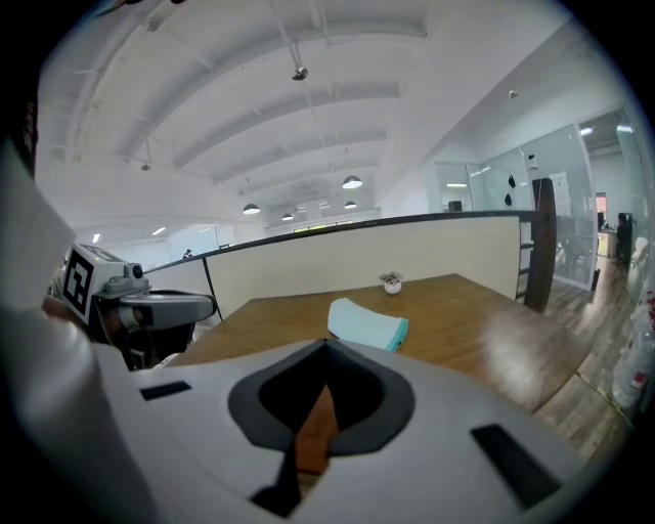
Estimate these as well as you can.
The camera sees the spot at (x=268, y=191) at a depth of 16.5 ft.
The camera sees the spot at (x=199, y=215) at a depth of 11.0 ft.
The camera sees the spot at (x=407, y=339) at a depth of 1.0 ft.
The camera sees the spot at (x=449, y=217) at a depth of 1.9 ft.
